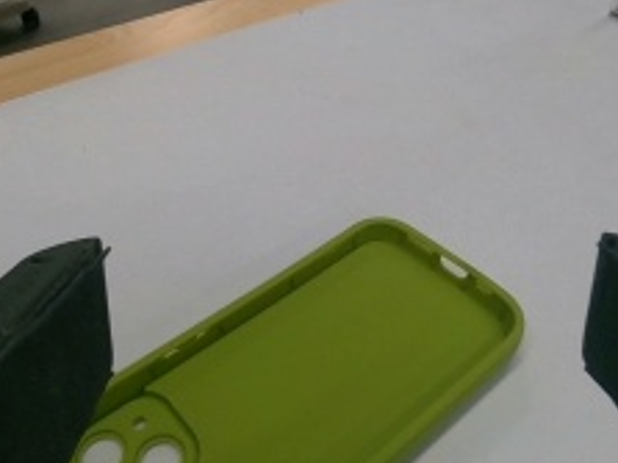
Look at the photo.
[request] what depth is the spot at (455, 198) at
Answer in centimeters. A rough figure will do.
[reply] Somewhere near 27 cm.
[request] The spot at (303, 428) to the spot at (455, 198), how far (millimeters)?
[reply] 133 mm
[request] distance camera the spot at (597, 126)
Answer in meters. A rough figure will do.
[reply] 0.32 m from the camera.
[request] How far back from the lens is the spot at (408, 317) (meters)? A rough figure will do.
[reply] Looks like 0.22 m.
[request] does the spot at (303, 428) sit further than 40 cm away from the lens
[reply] No
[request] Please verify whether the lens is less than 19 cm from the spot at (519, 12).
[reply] No
